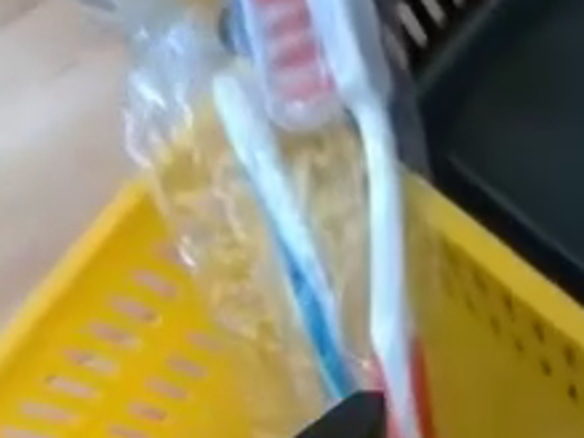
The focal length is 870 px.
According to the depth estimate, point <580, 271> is 18.6 cm from the camera.
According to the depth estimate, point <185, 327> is 19.7 cm from the camera.
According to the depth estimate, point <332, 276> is 14.0 cm from the camera.
